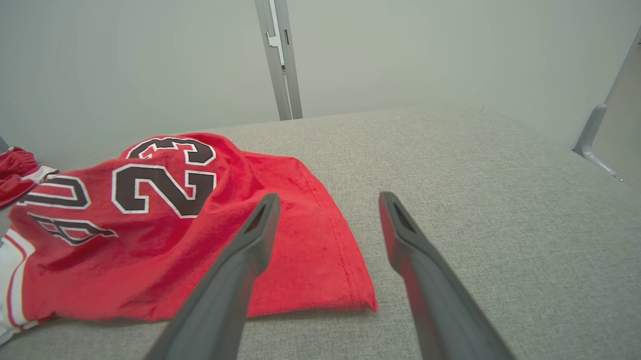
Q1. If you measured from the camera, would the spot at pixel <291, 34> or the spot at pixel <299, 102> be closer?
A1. Looking at the spot at pixel <291, 34> and the spot at pixel <299, 102>, the camera sits closer to the spot at pixel <291, 34>.

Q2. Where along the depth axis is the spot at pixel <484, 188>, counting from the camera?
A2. Looking through the camera, the spot at pixel <484, 188> is about 28 centimeters away.

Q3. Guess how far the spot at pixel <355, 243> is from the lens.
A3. The distance between the lens and the spot at pixel <355, 243> is 21 centimeters.

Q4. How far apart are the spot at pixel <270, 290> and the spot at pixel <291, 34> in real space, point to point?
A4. distance from the spot at pixel <270, 290> to the spot at pixel <291, 34> is roughly 68 centimeters

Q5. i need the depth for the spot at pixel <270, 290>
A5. The spot at pixel <270, 290> is at a depth of 19 centimeters.

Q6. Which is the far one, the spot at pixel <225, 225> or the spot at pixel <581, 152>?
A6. Of the spot at pixel <225, 225> and the spot at pixel <581, 152>, the more remote from the camera is the spot at pixel <581, 152>.

